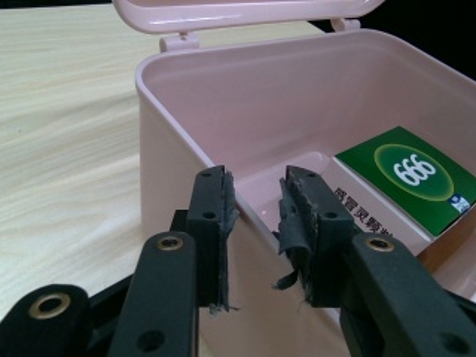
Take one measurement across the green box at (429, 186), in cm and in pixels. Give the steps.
True size ≈ 7.4 cm
Edge pixels: (372, 138), (462, 214)
Size in the image = √((462 − 372)² + (214 − 138)²) = 118 px
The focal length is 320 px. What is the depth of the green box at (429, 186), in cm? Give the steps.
Depth = focal length × true size ÷ size in the image = 320 × 7.4 ÷ 118 = 20.1 cm
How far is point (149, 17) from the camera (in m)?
0.154
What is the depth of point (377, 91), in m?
0.272
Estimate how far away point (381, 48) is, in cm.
25.6
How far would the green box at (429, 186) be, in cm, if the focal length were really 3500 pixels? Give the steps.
Depth = focal length × true size ÷ size in the image = 3500 × 7.4 ÷ 118 = 219.5 cm
